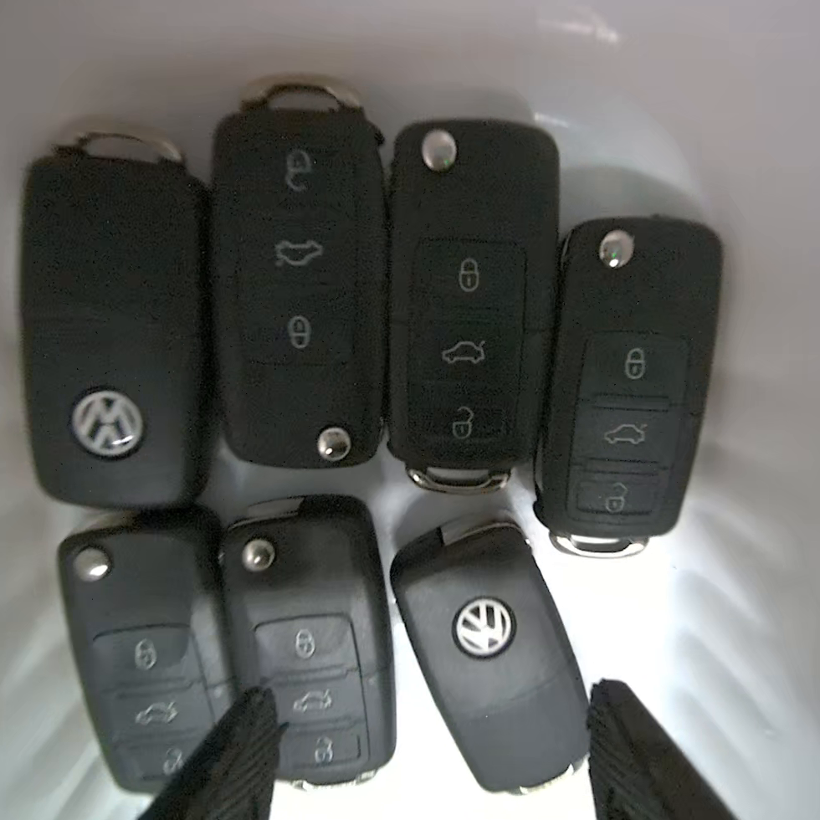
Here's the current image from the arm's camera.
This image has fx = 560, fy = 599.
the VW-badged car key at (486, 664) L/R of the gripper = Right.
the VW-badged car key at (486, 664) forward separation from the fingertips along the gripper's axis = 23 millimeters.
